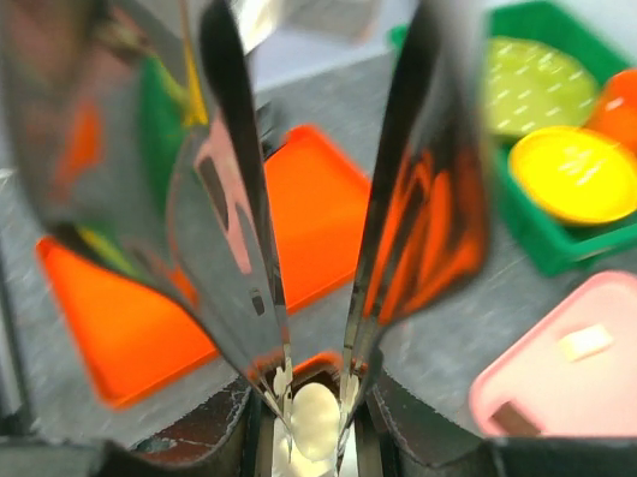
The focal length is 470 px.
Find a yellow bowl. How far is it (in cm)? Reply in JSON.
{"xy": [577, 173], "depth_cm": 46.7}
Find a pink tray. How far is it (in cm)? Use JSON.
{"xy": [601, 395], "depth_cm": 38.8}
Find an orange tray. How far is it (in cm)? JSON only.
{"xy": [138, 343], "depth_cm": 41.0}
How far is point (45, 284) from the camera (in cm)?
44.1
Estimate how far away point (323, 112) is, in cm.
58.0
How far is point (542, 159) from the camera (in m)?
0.475
